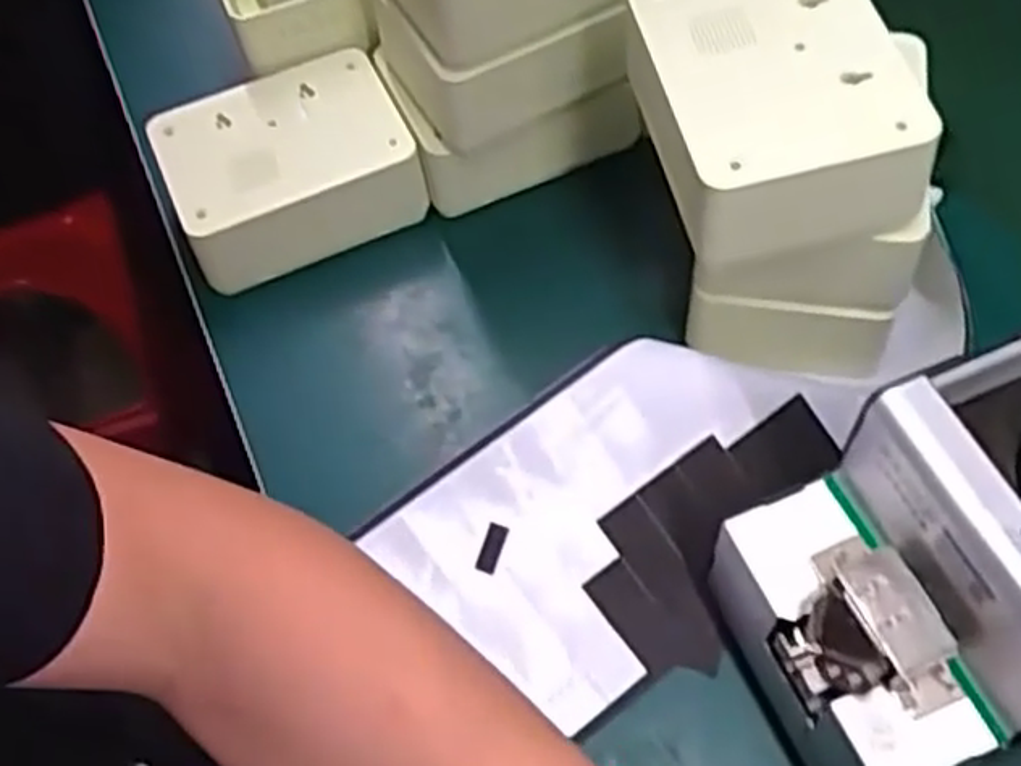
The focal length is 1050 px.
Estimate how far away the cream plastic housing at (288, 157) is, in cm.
63.0
